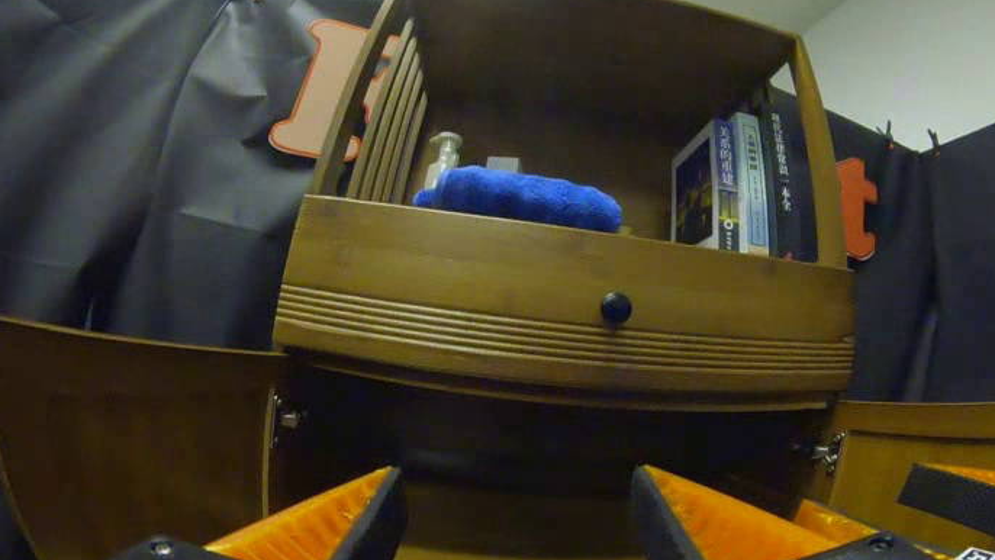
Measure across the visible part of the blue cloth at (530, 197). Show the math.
Real size ~ 17.1 cm
Opposite edges: (437, 185), (621, 210)
Apparent size = sqrt((621 - 437)**2 + (210 - 185)**2) = 186 px
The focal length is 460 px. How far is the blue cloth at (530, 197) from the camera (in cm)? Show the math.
Depth = focal length * real size / apparent size = 460 * 17.1 / 186 = 42.3 cm
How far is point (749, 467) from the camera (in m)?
0.470
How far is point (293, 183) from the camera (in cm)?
72.0
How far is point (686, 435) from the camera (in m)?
0.629
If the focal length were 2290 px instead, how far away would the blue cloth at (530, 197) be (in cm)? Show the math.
Depth = focal length * real size / apparent size = 2290 * 17.1 / 186 = 210.5 cm
